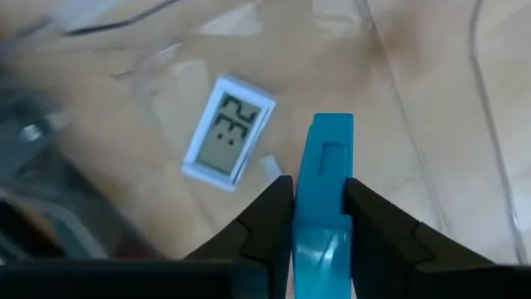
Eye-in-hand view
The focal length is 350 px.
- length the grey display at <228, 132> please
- ~6.3 cm
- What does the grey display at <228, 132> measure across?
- ~3.3 cm
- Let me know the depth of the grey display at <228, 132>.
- ~20.1 cm
